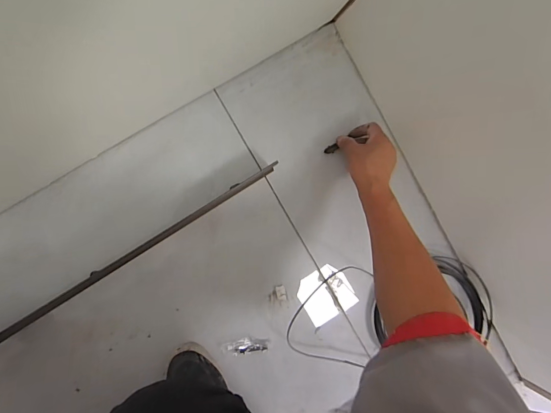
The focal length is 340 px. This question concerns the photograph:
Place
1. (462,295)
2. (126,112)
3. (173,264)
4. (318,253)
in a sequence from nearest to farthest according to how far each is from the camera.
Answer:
(126,112) < (173,264) < (318,253) < (462,295)

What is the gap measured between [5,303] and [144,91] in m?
0.420

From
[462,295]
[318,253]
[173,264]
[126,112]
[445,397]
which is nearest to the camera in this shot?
[445,397]

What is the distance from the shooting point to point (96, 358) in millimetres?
547

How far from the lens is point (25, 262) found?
0.524m

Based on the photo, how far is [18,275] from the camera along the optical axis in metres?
0.523

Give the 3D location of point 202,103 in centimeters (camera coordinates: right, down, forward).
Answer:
(-12.3, -17.3, 55.5)

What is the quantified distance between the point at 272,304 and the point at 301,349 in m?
0.102

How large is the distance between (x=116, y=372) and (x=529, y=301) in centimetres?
71.7

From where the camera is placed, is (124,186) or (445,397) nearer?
(445,397)

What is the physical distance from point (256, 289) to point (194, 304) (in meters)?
0.113

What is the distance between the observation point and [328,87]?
0.603 meters

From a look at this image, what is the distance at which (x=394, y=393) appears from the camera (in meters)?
0.288

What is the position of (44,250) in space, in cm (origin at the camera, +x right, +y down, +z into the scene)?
(-38.4, 7.3, 53.0)

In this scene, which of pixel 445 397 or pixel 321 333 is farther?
pixel 321 333

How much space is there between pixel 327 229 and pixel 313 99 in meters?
0.233

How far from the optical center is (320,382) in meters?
0.654

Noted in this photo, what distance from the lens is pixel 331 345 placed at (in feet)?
2.079

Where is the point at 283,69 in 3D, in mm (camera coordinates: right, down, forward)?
(11, -238, 590)

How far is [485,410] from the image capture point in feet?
0.890

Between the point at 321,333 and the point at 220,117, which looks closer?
the point at 220,117

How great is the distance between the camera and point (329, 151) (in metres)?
0.613

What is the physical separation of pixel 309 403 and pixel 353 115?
1.809ft
